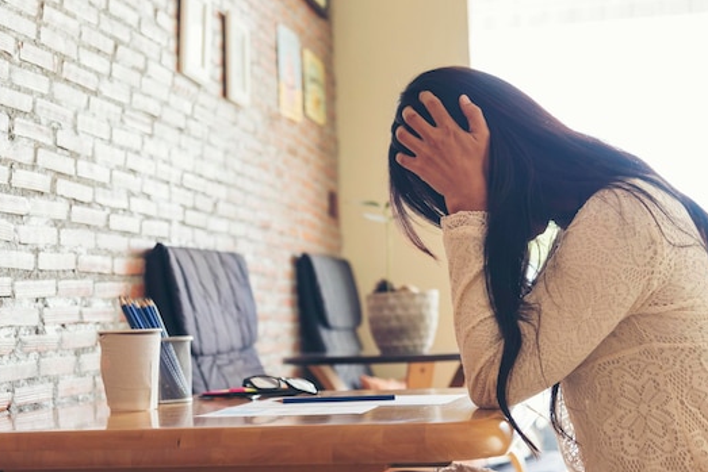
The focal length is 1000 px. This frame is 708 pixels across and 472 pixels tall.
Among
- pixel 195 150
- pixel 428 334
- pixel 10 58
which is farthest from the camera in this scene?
pixel 428 334

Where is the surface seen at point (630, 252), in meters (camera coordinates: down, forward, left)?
(0.02, 1.33, -0.37)

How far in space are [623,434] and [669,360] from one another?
119 millimetres

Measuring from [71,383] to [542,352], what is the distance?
1356 millimetres

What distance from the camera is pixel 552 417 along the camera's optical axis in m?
1.57

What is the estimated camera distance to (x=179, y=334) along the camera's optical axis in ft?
9.08

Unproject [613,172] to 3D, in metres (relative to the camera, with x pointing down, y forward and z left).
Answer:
(-0.09, 1.44, -0.38)

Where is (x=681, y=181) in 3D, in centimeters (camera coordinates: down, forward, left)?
(-25, 463, -152)

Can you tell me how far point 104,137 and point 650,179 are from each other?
1.52m

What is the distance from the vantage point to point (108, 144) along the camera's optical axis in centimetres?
254

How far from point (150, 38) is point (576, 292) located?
1.84 metres

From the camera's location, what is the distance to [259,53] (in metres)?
3.89

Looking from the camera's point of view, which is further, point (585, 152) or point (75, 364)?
point (75, 364)

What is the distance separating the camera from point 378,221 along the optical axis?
4866mm

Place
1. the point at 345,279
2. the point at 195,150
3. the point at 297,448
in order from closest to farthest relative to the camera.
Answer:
the point at 297,448 → the point at 195,150 → the point at 345,279

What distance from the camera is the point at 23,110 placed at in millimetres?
2160

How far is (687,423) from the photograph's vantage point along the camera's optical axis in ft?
4.35

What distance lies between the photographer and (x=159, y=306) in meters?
2.74

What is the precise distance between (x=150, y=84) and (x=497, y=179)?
160 centimetres

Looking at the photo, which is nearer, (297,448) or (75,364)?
(297,448)

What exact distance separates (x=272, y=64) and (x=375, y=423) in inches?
119

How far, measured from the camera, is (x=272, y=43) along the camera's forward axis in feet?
13.4

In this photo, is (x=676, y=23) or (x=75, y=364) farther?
(x=676, y=23)
